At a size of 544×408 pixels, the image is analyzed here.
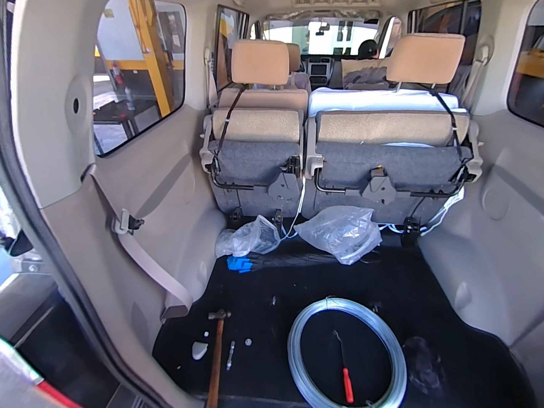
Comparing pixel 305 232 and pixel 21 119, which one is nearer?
pixel 21 119

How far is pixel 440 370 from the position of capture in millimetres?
843

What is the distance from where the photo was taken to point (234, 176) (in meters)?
1.16

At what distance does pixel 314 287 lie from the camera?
1158 millimetres

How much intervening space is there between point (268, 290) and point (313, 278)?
235 millimetres

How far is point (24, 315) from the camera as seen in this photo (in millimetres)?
424

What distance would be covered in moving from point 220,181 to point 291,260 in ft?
1.79

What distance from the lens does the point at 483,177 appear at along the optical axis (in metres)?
1.03

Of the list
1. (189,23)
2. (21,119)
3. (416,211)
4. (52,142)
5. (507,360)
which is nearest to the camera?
(21,119)

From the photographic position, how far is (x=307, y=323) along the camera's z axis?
968mm

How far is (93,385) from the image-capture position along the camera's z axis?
2.727ft

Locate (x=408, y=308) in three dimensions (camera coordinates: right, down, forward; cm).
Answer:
(59.7, 46.0, 102.3)

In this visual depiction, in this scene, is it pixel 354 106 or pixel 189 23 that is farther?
pixel 354 106

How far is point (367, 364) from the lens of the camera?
86.6 cm

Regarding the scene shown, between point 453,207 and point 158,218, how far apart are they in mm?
1371

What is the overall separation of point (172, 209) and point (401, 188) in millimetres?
1030

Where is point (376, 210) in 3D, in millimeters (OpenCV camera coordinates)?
(582, 39, 1300)

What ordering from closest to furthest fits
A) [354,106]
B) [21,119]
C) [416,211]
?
[21,119] → [354,106] → [416,211]

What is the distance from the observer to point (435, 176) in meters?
1.04

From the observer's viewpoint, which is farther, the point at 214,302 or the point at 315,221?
the point at 315,221

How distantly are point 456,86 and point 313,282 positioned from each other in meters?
1.38

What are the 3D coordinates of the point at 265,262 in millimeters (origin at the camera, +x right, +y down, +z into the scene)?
(-33, 301, 1199)

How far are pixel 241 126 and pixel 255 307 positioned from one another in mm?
847
